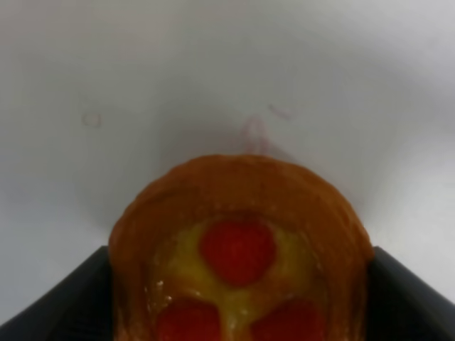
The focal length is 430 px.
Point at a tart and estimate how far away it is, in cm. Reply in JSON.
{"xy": [237, 241], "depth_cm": 9.6}
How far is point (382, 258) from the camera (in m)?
0.108
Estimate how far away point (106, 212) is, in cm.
11.8
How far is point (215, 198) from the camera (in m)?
0.097
